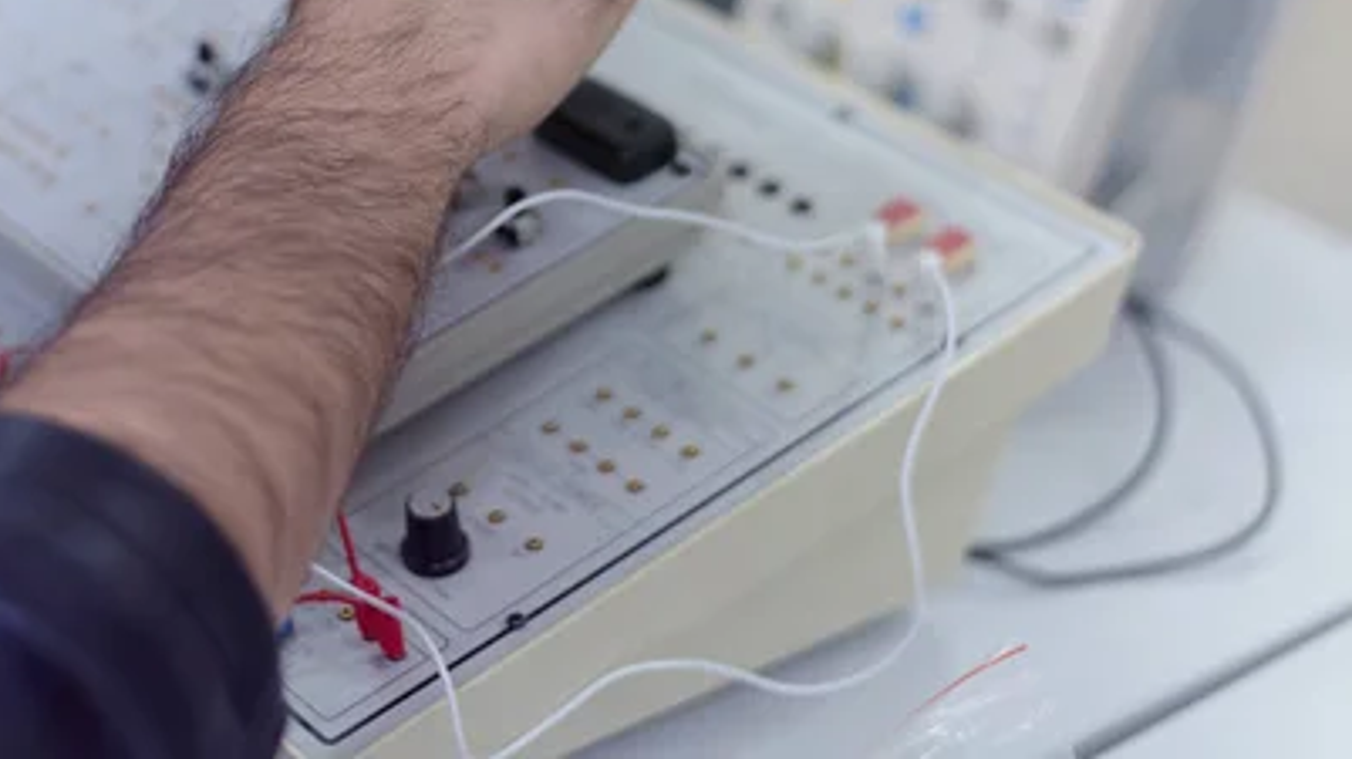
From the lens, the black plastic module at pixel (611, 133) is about 42.7 in away.
